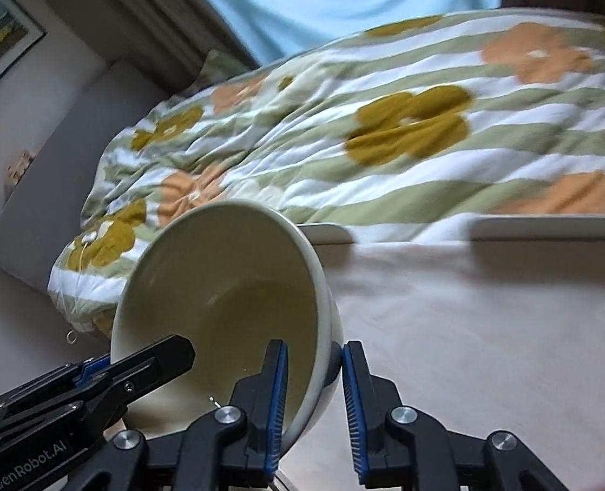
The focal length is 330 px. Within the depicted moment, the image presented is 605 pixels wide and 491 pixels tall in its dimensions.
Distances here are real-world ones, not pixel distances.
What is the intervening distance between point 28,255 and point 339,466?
3.770 ft

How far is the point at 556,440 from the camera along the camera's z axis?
0.489ft

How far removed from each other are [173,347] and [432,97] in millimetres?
694

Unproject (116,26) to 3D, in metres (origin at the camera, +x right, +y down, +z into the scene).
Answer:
(-0.928, -1.109, 1.190)

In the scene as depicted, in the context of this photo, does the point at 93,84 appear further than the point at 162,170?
Yes

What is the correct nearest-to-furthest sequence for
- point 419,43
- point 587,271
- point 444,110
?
1. point 587,271
2. point 444,110
3. point 419,43

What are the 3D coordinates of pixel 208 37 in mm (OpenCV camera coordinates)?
(-434, -963, 1269)

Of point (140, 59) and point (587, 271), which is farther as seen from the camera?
point (140, 59)

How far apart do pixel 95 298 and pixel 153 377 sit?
2.427 feet

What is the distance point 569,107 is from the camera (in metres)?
0.45

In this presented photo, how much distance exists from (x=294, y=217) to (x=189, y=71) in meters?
1.23

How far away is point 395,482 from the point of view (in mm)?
58

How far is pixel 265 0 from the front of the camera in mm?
1155

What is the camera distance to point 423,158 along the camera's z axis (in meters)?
0.56

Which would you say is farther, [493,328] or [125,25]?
[125,25]

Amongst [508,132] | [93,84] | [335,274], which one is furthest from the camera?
[93,84]

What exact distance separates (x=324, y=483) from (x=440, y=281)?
7.51 inches

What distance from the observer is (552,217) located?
0.20m

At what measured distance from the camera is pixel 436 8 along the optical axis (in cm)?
98.8

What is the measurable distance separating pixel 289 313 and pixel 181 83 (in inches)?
65.30

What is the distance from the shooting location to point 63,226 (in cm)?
95.4

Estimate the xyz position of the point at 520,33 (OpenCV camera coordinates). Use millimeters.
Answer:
(560, -572, 596)

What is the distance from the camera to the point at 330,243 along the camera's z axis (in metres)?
0.32
